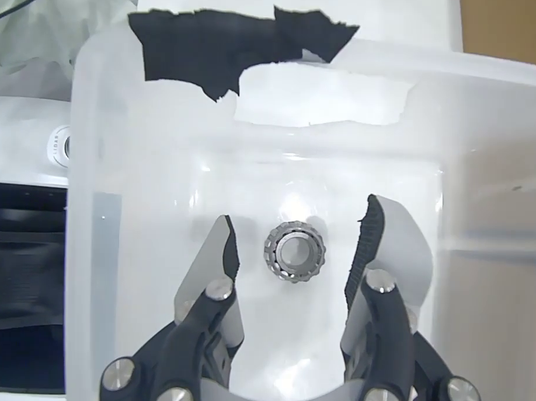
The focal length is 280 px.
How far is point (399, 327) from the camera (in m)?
0.07
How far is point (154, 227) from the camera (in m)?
0.17
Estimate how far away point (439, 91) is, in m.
0.11
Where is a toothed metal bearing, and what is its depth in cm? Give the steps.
Position in the image: (296, 252)
Opposite edges: (266, 239), (323, 263)
Span in the image = sqrt((323 - 266)^2 + (263 - 239)^2) = 62 px
True span: about 3.7 cm
Distance = focal length * true span / span in the image = 280 * 3.7 / 62 = 16.7 cm
